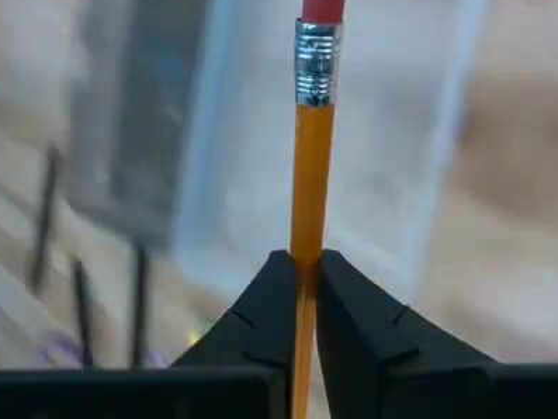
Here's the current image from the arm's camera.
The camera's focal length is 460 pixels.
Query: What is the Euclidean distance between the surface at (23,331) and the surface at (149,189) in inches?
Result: 9.8
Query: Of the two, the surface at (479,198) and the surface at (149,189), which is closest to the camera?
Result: surface at (479,198)
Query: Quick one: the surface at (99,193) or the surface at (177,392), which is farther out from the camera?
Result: surface at (99,193)
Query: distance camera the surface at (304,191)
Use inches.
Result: 3.7
